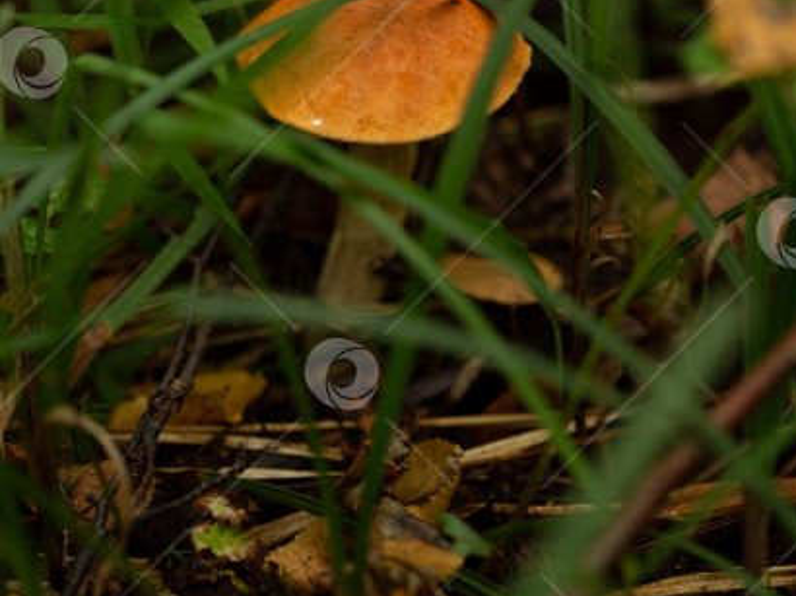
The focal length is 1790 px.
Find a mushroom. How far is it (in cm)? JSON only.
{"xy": [377, 94], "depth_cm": 33.7}
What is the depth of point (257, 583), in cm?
31.1
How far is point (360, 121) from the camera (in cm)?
33.5
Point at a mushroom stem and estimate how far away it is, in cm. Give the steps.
Location: (362, 237)
Opposite edges: (340, 305), (393, 146)
Apparent span = sqrt((393 - 340)**2 + (305 - 146)**2) = 168 px
Physical span ~ 3.7 cm
Depth = focal length * physical span / apparent span = 1790 * 3.7 / 168 = 39.4 cm
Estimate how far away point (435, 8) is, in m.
0.348
